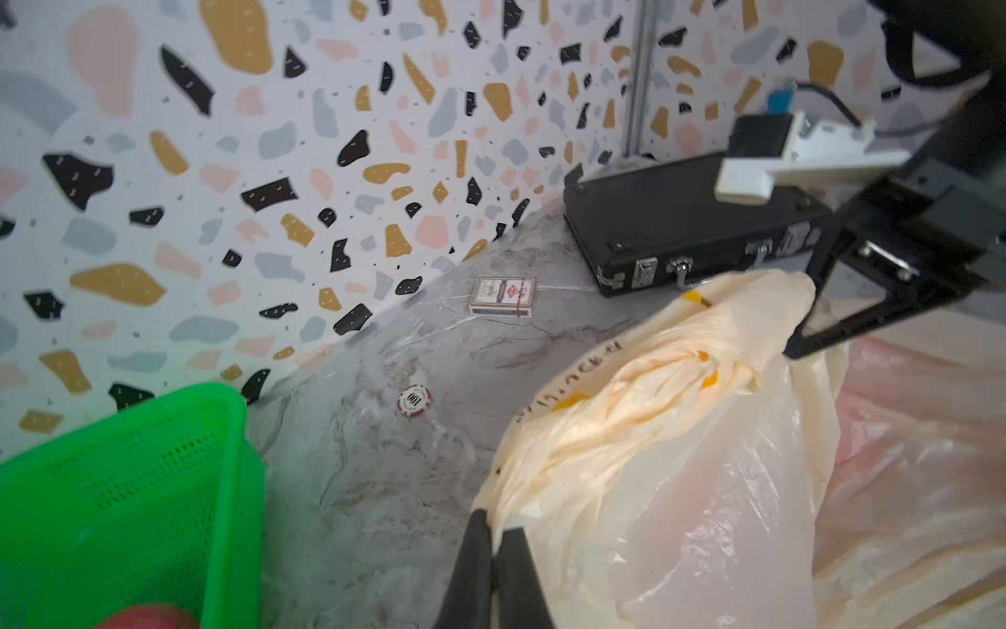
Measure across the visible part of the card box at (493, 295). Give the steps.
Real span ~ 8.7 cm
Edge pixels: (472, 294), (533, 298)
Span in pixels = sqrt((533 - 472)**2 + (298 - 294)**2) = 61 px
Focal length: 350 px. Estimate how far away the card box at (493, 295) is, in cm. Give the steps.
Depth = focal length * real span / span in pixels = 350 * 8.7 / 61 = 49.9 cm
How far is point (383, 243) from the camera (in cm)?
50.9
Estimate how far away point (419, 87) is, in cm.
44.5
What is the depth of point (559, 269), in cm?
53.6
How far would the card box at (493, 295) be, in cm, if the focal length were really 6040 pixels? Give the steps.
Depth = focal length * real span / span in pixels = 6040 * 8.7 / 61 = 861.4 cm
